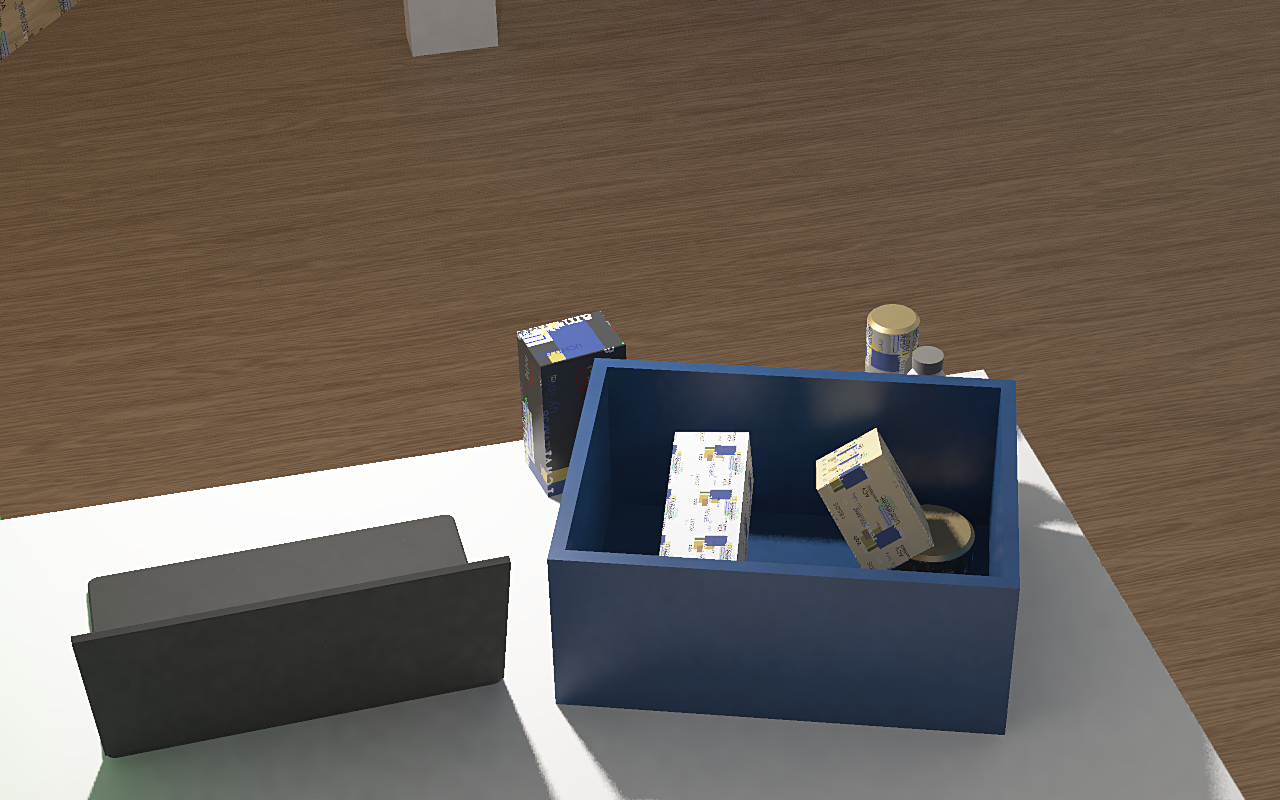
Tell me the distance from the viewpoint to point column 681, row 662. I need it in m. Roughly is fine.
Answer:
2.0
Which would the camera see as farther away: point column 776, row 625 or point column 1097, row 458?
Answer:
point column 1097, row 458
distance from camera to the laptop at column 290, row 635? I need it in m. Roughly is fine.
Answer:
1.9
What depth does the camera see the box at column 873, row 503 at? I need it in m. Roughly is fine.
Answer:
2.0
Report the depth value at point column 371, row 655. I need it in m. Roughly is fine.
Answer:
2.0
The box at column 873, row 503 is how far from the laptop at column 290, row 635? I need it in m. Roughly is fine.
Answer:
0.5
